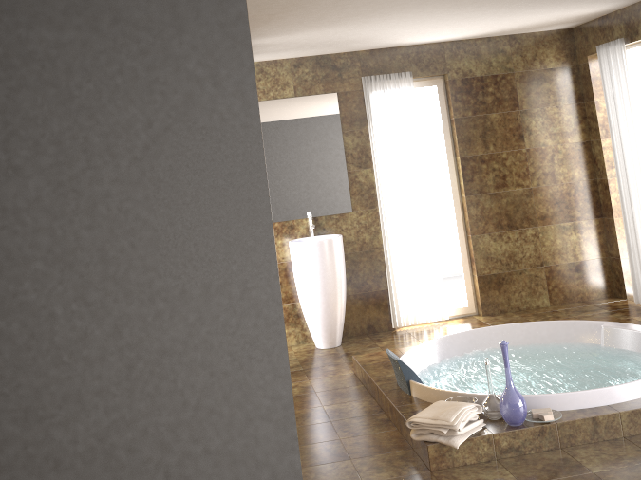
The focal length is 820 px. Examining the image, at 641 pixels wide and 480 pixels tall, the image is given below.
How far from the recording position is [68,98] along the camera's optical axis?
10.9ft

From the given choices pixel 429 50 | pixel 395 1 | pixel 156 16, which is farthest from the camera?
pixel 429 50

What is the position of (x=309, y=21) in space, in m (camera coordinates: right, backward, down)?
(-0.07, -5.41, -1.47)

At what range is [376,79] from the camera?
7337 mm

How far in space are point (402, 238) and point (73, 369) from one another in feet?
14.6

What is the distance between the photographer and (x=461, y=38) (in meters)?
7.34

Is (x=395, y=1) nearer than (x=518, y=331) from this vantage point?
Yes

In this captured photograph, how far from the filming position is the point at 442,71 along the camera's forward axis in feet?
24.4

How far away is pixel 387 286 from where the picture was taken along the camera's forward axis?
751 cm

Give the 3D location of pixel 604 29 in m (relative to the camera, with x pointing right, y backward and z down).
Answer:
(2.48, -7.02, -1.82)

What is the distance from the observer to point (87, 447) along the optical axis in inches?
136

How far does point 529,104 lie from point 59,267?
5334mm

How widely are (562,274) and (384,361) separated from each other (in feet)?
8.33

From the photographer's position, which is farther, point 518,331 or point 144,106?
point 518,331

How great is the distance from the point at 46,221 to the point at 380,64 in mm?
4585

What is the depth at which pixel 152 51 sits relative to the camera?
11.0 ft

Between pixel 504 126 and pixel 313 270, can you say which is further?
pixel 504 126

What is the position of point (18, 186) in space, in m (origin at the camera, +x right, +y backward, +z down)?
(-1.22, -3.32, -0.21)

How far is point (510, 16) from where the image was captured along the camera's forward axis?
6.35 meters

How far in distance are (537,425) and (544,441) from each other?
0.08 meters

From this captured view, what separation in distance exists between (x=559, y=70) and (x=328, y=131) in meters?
2.28

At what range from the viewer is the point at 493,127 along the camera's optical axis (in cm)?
754

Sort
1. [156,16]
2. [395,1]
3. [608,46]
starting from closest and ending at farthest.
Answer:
1. [156,16]
2. [395,1]
3. [608,46]
